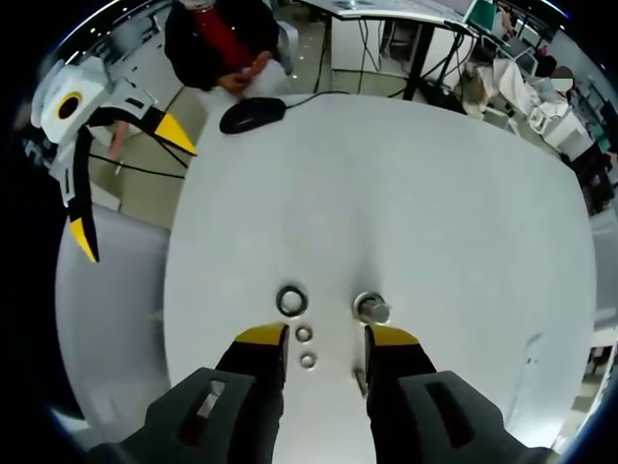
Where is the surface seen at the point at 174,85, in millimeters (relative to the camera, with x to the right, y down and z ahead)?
(-1425, -1534, 1424)

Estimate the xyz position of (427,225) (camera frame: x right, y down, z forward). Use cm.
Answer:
(14.6, -0.8, 22.8)

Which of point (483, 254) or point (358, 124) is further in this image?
point (358, 124)

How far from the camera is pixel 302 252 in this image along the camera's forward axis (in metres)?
0.232

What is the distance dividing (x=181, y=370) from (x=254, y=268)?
0.614 ft

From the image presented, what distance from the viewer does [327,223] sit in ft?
0.784

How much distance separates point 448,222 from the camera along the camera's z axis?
227mm

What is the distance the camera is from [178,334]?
0.213 meters

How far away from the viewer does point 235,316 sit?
217 millimetres

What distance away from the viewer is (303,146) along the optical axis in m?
0.274

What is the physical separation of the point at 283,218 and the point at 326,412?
240 mm

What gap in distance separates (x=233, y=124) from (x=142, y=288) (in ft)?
0.930

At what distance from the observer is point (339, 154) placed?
0.265 metres

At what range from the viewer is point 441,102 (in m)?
1.175

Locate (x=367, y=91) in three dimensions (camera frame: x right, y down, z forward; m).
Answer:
(0.446, -1.096, 1.316)

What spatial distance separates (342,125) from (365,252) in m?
0.191

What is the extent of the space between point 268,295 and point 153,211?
4.797 feet

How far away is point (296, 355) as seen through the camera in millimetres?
199

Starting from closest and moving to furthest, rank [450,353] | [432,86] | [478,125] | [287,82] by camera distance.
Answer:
1. [450,353]
2. [478,125]
3. [287,82]
4. [432,86]

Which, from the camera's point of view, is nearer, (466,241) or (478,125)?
(466,241)

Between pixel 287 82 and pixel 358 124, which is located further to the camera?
pixel 287 82

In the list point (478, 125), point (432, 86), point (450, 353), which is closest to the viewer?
point (450, 353)

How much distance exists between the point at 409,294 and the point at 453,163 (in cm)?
21.0
